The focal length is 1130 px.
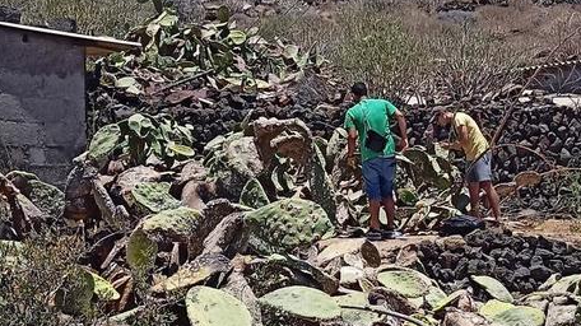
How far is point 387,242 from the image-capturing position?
10.6 metres

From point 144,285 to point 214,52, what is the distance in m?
12.4

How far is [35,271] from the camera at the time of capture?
489cm

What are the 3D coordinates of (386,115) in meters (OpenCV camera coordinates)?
(0.91, -0.45, 10.62)

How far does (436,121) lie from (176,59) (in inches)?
249

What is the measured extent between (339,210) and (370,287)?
4.57 m

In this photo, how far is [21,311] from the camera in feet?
15.6

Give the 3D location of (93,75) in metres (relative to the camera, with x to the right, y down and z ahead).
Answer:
(-2.70, -1.20, 15.61)

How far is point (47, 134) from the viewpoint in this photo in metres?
11.5

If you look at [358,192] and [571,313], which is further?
[358,192]

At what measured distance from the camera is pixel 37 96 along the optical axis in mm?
11399

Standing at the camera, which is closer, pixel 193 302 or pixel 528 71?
pixel 193 302

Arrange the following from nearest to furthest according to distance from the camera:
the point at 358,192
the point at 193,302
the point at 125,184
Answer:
the point at 193,302
the point at 125,184
the point at 358,192

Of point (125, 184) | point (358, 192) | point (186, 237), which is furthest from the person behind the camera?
point (358, 192)

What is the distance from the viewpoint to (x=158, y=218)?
602 cm

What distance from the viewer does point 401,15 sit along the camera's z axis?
95.1ft

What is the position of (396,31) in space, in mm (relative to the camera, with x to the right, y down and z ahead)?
(1787, -2216, 18820)

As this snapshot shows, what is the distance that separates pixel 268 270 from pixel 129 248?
0.71 metres

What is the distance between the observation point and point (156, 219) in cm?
600

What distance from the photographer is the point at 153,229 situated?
5.94 metres

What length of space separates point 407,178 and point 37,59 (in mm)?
4132

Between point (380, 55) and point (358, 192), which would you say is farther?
point (380, 55)

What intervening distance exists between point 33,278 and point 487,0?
38.6m
